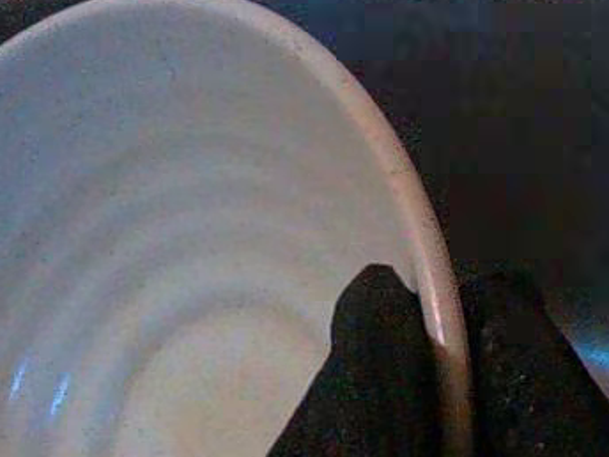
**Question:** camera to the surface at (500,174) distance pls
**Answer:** 272 mm

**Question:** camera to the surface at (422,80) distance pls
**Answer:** 265 mm

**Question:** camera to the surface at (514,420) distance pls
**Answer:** 65 mm

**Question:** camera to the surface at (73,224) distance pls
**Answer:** 164 mm

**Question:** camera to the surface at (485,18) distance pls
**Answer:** 243 mm

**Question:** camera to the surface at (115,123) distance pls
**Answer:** 149 mm

